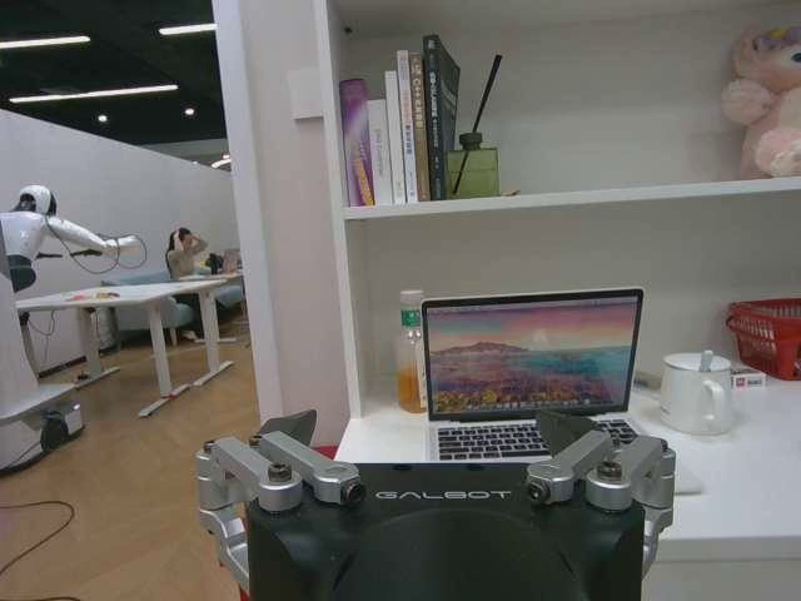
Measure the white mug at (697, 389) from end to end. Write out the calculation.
True size ≈ 11.6 cm
Edge pixels: (697, 353), (697, 435)
Apparent size = 435 - 353 = 82 px
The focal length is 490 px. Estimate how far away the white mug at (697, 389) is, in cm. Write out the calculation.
Distance from the camera = focal length * true size / apparent size = 490 * 11.6 / 82 = 69.3 cm
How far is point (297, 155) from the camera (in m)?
0.98
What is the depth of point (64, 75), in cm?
528.3
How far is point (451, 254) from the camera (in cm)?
99.5
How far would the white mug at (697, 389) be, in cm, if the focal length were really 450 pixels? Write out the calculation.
Distance from the camera = focal length * true size / apparent size = 450 * 11.6 / 82 = 63.7 cm
